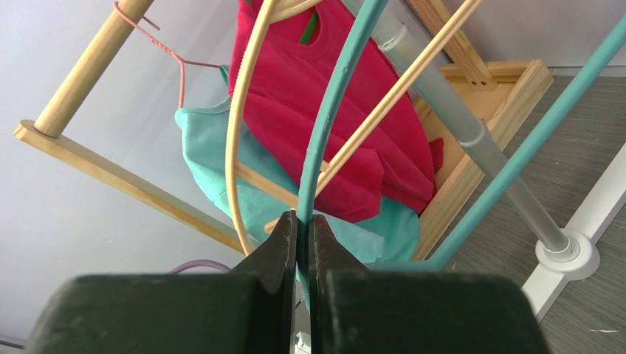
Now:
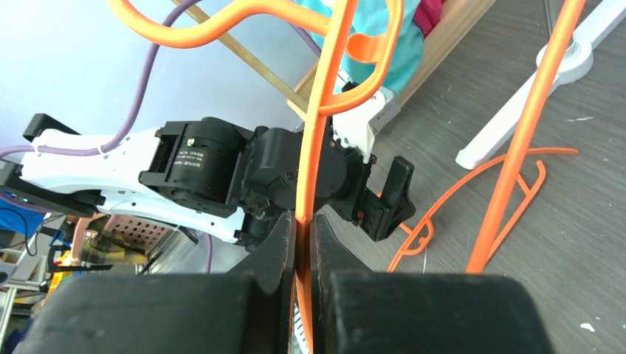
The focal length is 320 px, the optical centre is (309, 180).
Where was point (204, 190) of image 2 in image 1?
moved
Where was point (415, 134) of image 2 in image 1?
hidden
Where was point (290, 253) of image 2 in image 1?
on the gripper
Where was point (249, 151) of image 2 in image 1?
out of view
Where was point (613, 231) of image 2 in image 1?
out of view
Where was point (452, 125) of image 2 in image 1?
hidden
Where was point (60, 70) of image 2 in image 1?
[88, 264]
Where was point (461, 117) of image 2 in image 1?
hidden
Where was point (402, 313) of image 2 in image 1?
on the gripper
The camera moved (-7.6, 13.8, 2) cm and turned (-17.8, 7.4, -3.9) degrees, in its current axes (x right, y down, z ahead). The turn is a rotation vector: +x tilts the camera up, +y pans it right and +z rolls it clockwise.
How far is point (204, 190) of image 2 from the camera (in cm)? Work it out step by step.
In image 1: it moved, so can't triangulate
Estimated depth ≈ 26.5 cm
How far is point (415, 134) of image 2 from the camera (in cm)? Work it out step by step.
In image 1: hidden, so can't triangulate
Estimated depth ≈ 53.5 cm
